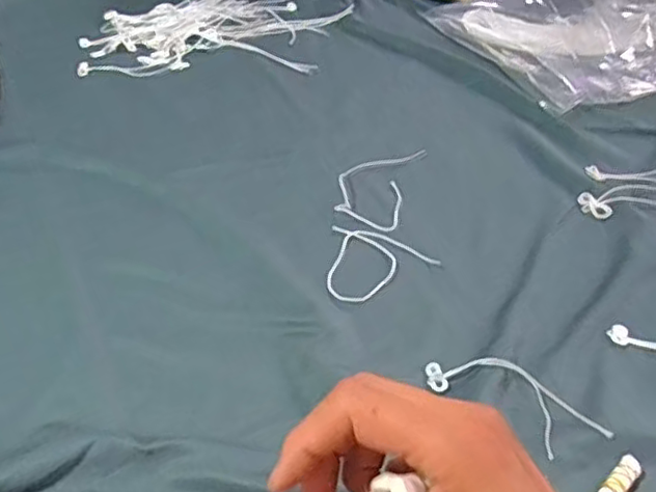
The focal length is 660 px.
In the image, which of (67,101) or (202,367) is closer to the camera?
(202,367)

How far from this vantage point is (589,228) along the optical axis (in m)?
0.621

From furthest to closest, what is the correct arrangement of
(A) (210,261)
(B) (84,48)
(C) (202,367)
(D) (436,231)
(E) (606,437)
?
(B) (84,48) → (D) (436,231) → (A) (210,261) → (C) (202,367) → (E) (606,437)

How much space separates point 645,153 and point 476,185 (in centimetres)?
20.9

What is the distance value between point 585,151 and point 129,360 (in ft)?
1.740

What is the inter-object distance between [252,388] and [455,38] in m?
0.632

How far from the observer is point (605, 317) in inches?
20.79

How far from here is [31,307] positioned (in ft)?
1.695

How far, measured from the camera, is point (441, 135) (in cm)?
75.6

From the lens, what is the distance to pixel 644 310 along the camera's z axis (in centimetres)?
53.3

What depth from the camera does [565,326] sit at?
51.6 centimetres

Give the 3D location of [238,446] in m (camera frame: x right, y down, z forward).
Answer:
(-0.057, 0.127, 0.418)

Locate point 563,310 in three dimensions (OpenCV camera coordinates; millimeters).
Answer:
(189, 52, 532)

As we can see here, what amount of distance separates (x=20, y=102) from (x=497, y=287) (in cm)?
58.0

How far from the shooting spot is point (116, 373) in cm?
47.8

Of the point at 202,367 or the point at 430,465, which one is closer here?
the point at 430,465

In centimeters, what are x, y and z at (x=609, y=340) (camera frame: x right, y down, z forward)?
(21.6, 7.3, 50.6)

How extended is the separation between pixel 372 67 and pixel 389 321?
45.3cm

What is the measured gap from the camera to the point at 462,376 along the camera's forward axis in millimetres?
468

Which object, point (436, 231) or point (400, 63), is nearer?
point (436, 231)

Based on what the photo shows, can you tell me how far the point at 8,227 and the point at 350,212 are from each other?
0.305 m

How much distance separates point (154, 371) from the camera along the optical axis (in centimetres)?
48.0

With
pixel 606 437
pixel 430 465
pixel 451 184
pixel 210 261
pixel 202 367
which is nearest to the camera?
pixel 430 465
